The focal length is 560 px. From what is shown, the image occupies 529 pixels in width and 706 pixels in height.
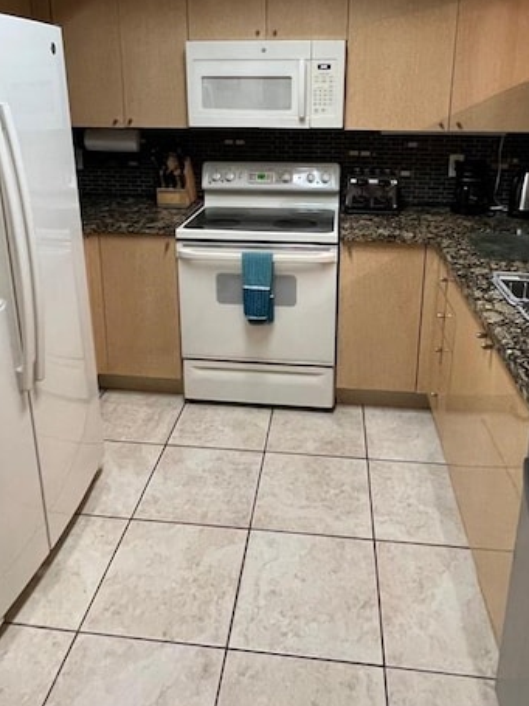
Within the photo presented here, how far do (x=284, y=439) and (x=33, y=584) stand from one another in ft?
3.70

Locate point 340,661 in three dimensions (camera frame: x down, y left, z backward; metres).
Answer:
(0.83, -0.22, -1.82)

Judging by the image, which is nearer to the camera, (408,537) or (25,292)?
(25,292)

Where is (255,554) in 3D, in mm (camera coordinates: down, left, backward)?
(656, 29, -2148)

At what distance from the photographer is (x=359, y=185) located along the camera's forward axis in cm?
282

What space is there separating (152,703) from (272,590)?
46 centimetres

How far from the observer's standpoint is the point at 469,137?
2.80 metres

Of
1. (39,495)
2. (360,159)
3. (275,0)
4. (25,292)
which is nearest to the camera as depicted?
(25,292)

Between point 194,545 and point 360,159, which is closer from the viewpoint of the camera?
point 194,545

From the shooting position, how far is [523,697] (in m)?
1.40

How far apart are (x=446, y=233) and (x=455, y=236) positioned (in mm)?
56

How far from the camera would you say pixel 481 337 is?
5.83ft

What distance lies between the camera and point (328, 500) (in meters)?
2.37

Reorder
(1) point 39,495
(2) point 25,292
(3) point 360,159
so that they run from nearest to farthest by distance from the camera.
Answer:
(2) point 25,292 < (1) point 39,495 < (3) point 360,159

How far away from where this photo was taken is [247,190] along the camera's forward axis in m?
2.85

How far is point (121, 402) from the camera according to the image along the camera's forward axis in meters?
3.01

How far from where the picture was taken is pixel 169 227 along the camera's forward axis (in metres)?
2.63

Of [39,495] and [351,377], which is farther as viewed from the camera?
[351,377]

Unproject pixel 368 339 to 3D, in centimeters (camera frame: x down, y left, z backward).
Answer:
(-9, -50, -273)

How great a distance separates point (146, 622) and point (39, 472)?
0.56 metres

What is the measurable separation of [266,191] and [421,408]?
1.35m

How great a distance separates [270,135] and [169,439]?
64.0 inches

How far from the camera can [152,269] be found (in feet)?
8.90
